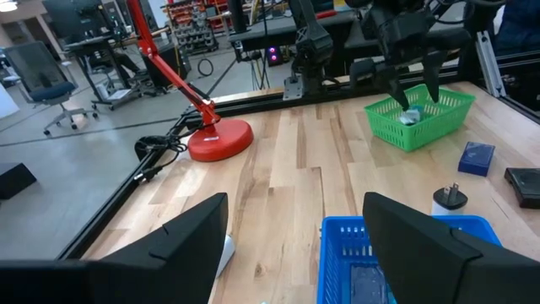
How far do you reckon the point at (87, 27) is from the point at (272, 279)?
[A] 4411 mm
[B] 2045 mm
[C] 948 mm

[A]

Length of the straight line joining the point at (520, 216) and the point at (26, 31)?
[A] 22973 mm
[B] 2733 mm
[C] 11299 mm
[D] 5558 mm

[D]

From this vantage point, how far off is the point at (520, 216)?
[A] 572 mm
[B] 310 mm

[B]

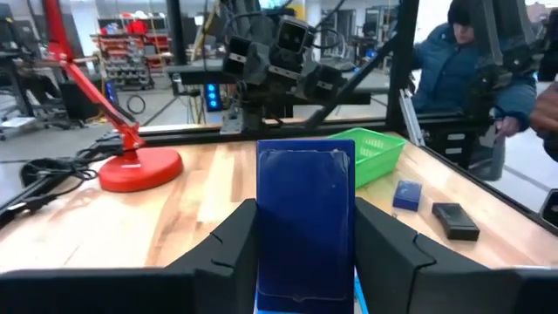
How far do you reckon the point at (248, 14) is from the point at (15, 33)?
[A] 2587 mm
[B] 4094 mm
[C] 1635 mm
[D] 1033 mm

[B]

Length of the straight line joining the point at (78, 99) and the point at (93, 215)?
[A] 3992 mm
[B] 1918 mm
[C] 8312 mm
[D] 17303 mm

[A]

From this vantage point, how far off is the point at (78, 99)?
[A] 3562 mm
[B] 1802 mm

[A]

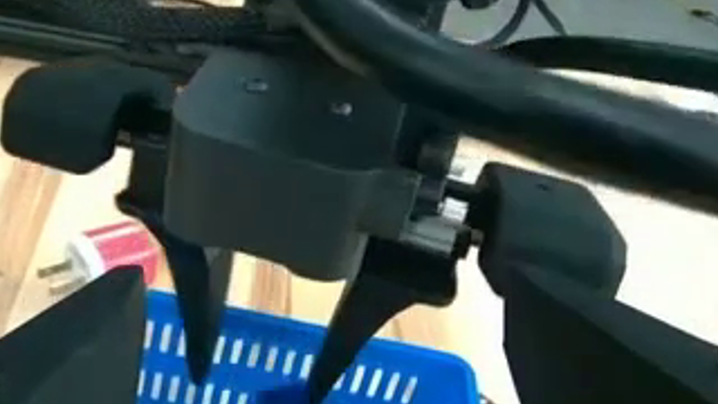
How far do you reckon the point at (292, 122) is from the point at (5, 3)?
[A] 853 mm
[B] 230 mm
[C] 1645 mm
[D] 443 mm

[D]

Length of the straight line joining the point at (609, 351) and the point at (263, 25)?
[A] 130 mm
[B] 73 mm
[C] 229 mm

[A]

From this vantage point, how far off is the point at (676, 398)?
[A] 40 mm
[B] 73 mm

[B]

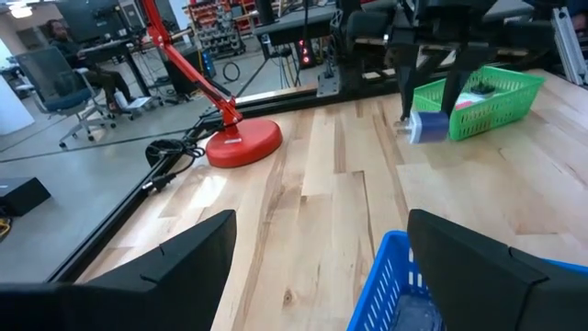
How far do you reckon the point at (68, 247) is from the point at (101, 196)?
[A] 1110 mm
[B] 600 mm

[B]

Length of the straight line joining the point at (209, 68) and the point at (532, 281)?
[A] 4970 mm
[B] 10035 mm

[A]

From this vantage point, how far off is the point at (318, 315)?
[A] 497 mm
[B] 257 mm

[B]

